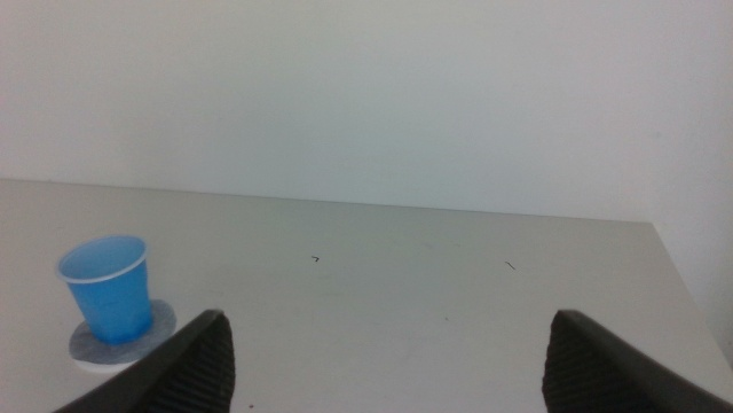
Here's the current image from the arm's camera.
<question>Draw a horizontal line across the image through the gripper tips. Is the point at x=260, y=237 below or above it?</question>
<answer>above</answer>
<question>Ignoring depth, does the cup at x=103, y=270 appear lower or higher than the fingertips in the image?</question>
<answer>higher</answer>
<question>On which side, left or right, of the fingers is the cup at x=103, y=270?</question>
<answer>left</answer>
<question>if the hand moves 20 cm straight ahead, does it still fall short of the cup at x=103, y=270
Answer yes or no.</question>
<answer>yes</answer>
